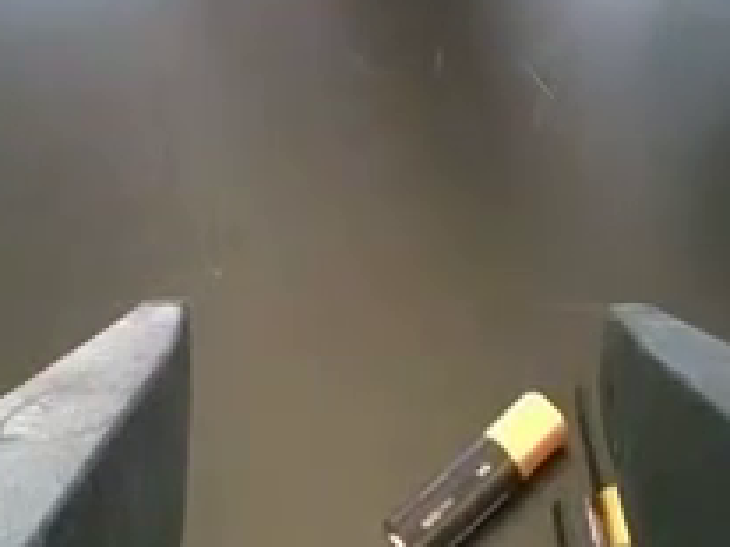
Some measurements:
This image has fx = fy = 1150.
### Give me the direct distance from pixel (121, 44) to pixel (520, 397). In inches, please.
about 8.3 in

### Which one is more in the foreground, pixel (230, 326) or pixel (523, 471)?
pixel (523, 471)

### I'd like the distance from the camera to pixel (520, 397). In inches, please.
about 11.7 in

### Work out how far pixel (523, 471) is from pixel (262, 238). In inches, please.
about 4.4 in

### What's the distance between pixel (262, 273) and pixel (350, 269) (inches)?
about 1.0 in

